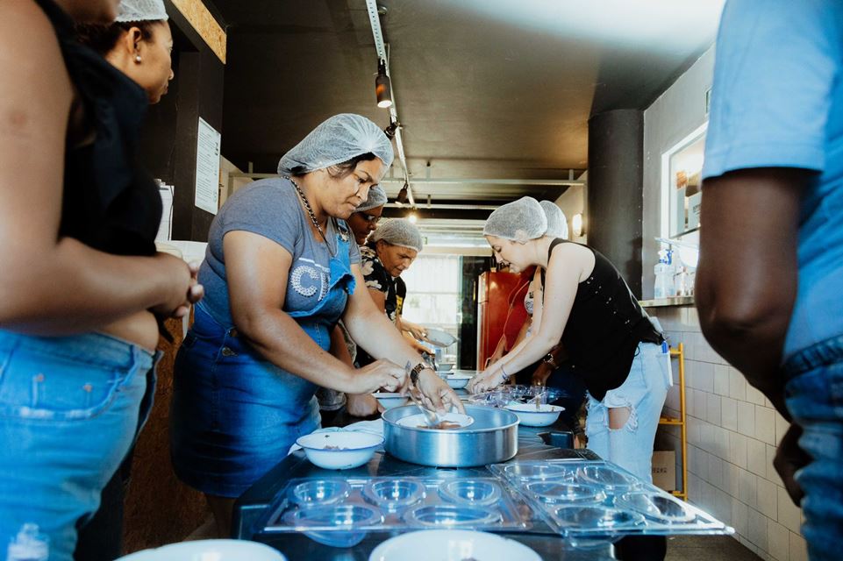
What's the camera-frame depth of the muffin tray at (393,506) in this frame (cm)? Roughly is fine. 95 centimetres.
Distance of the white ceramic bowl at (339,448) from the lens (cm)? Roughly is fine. Estimated at 119 centimetres.
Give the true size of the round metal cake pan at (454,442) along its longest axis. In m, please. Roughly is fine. About 0.25 metres.
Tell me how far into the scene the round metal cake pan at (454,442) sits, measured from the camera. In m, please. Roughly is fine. 1.21 metres from the camera.
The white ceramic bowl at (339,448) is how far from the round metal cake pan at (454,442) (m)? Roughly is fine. About 0.21 metres.
